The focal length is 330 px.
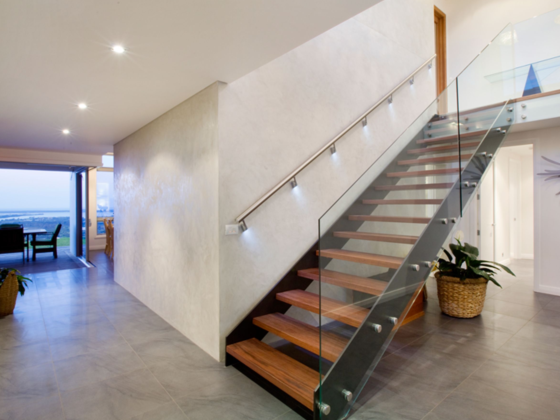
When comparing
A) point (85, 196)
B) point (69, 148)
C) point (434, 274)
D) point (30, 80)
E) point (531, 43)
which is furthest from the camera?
point (85, 196)

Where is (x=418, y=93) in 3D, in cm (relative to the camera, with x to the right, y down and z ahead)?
(229, -192, 545)

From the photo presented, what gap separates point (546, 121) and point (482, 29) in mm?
3535

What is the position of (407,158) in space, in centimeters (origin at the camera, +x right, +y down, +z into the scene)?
(159, -65, 415)

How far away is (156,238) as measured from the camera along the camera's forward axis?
168 inches

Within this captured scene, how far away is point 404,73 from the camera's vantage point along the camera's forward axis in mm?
5162

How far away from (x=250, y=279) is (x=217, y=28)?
2.04 metres

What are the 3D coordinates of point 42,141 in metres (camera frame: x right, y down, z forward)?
(-4.05, -1.18, 5.79)

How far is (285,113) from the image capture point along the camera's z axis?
132 inches

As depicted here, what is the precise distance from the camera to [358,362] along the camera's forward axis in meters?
2.23

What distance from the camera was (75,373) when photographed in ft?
9.26

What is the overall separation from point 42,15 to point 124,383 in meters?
2.57

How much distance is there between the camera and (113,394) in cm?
250

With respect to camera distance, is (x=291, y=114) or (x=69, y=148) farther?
(x=69, y=148)

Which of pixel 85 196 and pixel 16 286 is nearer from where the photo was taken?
pixel 16 286

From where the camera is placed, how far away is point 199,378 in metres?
2.70

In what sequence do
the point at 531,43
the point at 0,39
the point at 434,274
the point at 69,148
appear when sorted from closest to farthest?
the point at 0,39 < the point at 434,274 < the point at 531,43 < the point at 69,148

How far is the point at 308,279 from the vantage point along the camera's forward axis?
3518mm

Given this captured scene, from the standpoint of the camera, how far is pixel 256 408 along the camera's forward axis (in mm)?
2302

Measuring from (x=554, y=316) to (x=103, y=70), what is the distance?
18.3 ft

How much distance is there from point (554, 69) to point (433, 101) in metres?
2.05

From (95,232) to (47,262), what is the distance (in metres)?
2.22

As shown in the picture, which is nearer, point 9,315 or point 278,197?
point 278,197
